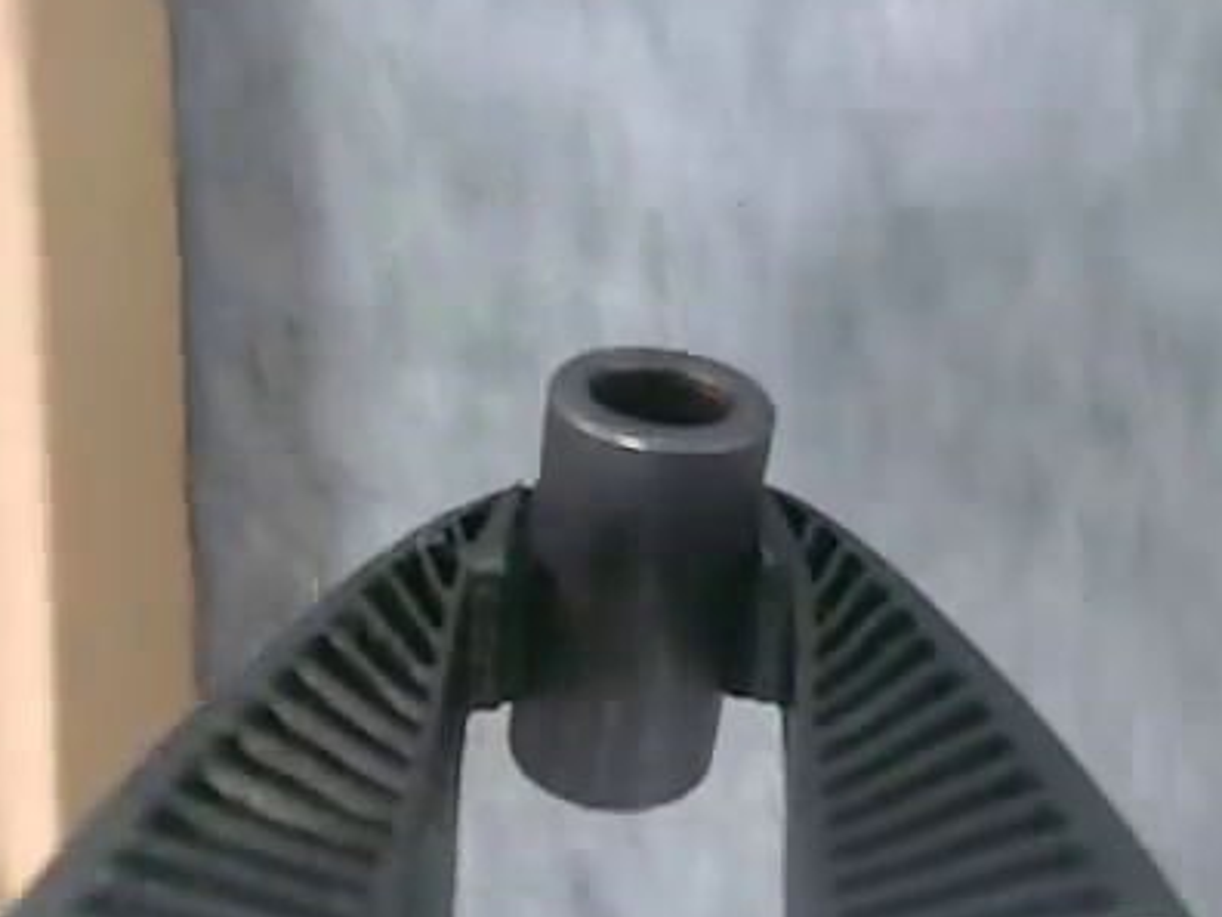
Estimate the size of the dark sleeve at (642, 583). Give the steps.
True size ~ 4.0 cm
Opposite edges: (621, 811), (665, 350)
Size in the image = sqrt((665 - 621)**2 + (811 - 350)**2) = 463 px
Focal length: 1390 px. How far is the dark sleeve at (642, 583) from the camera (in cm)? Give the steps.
Depth = focal length * true size / size in the image = 1390 * 4.0 / 463 = 12.0 cm
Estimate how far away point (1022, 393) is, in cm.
18.1
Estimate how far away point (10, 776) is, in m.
0.141
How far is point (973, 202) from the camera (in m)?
0.187
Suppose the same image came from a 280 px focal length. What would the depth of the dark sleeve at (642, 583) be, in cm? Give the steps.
Depth = focal length * true size / size in the image = 280 * 4.0 / 463 = 2.4 cm
